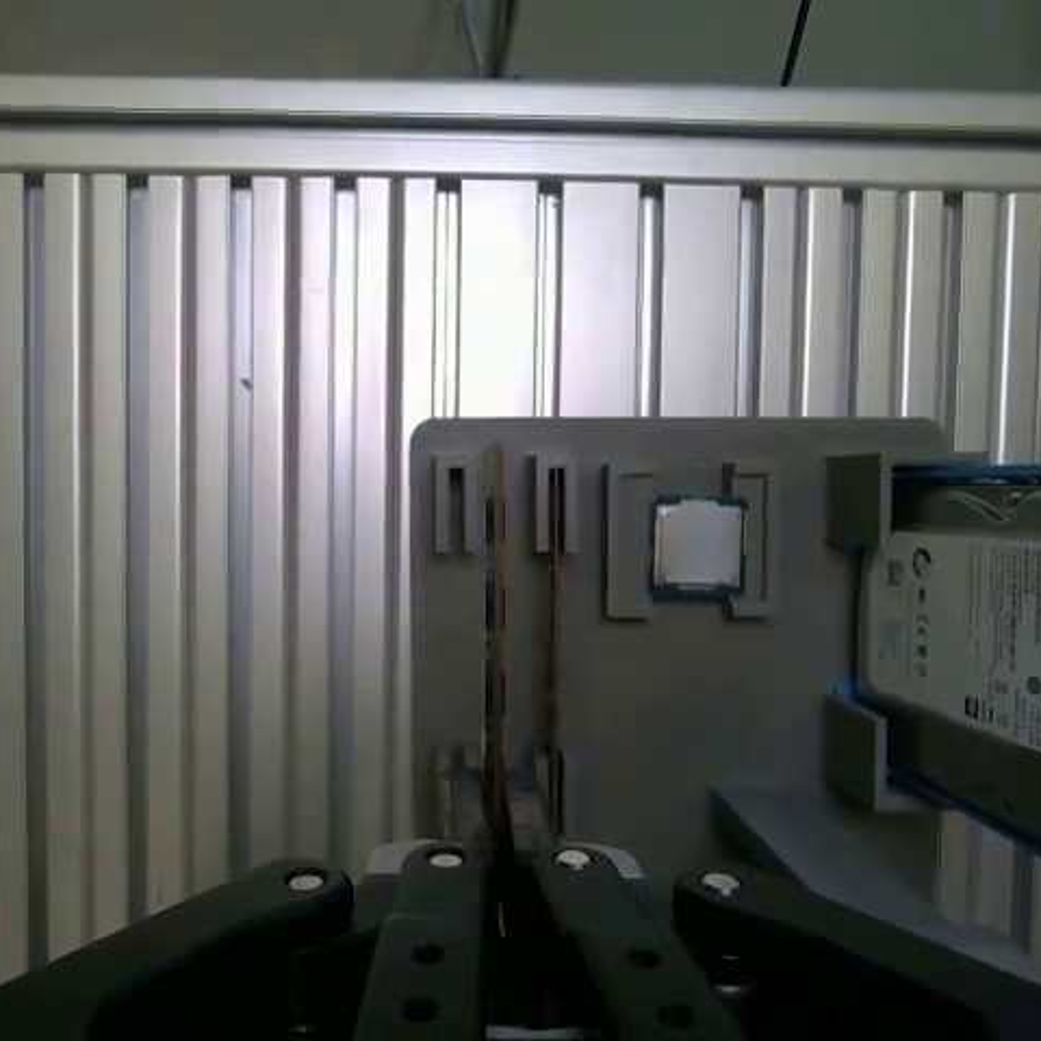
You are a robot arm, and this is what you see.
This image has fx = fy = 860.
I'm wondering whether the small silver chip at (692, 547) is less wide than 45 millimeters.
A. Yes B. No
A
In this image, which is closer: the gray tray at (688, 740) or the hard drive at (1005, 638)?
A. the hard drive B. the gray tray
A
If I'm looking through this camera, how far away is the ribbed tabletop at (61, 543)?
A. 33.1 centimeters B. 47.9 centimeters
A
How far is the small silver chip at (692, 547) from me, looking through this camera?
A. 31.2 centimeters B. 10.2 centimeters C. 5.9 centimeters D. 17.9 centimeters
A
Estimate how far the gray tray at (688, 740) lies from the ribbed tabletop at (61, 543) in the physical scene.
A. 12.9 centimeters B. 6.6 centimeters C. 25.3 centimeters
C
